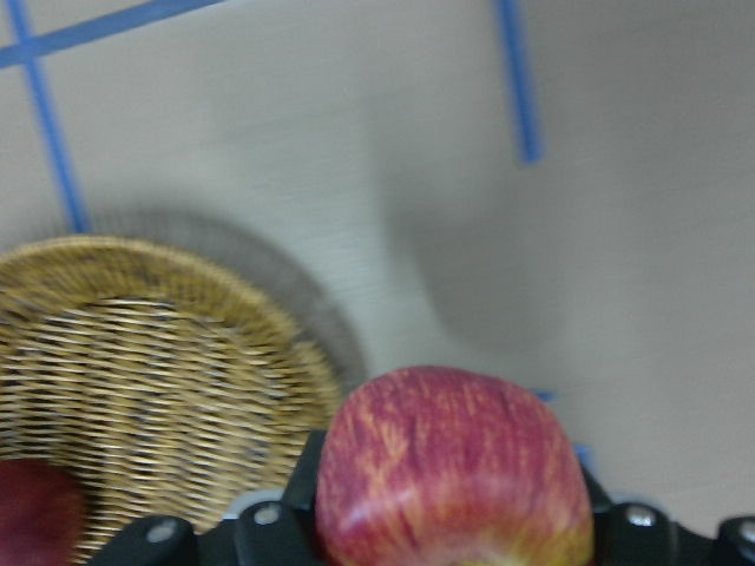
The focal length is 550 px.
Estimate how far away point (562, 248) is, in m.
0.280
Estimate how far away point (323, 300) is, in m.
0.288
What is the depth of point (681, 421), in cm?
29.0
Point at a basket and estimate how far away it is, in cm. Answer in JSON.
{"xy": [158, 377], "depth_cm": 29.1}
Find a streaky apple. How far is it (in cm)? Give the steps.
Location: (450, 468)
Edges: (320, 466), (579, 466)
Size in the image = 579 - 320 = 259 px
Real size ≈ 5.5 cm
Depth = focal length × real size / size in the image = 550 × 5.5 / 259 = 11.7 cm
